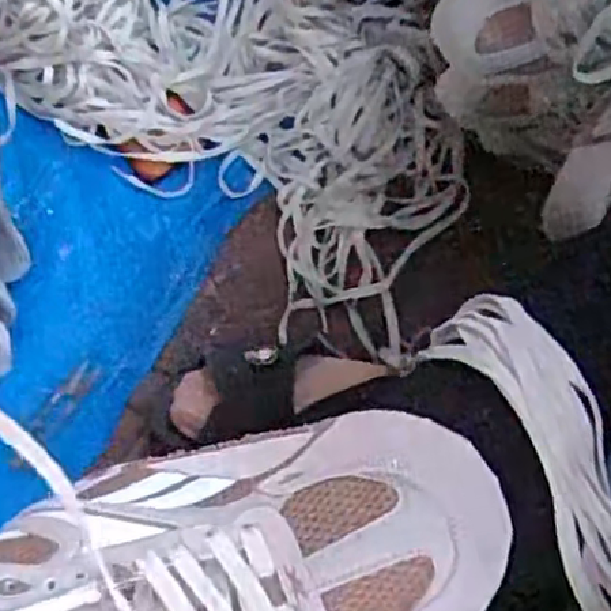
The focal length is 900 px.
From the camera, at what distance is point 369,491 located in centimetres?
34.9

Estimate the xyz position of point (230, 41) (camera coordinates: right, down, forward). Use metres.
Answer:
(-0.072, -0.250, 0.841)

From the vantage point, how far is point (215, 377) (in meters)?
0.71

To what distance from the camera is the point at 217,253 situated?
788 mm

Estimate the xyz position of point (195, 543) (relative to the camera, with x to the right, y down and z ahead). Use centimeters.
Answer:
(-4.4, 9.3, 35.1)

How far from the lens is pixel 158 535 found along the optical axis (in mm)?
357

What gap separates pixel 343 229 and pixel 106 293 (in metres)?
0.21

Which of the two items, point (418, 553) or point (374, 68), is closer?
point (418, 553)

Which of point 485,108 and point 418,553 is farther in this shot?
point 485,108

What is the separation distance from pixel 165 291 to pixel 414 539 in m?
0.48

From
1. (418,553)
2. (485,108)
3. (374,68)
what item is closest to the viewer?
(418,553)

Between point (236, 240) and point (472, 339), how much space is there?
0.41 metres

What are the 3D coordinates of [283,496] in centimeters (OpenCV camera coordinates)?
(-1.0, 7.6, 36.2)

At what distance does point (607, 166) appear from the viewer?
0.63 meters

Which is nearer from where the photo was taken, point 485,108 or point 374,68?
point 485,108

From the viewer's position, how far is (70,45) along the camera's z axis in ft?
2.61

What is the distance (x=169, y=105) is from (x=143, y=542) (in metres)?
0.54

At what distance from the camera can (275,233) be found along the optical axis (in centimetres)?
79.8

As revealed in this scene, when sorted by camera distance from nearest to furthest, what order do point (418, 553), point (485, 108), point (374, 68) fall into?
point (418, 553) → point (485, 108) → point (374, 68)

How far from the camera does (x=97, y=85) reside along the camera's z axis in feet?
2.62

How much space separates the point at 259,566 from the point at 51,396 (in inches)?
16.61

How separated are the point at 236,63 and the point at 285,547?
22.72 inches

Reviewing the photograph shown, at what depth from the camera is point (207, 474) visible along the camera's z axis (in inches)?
15.34
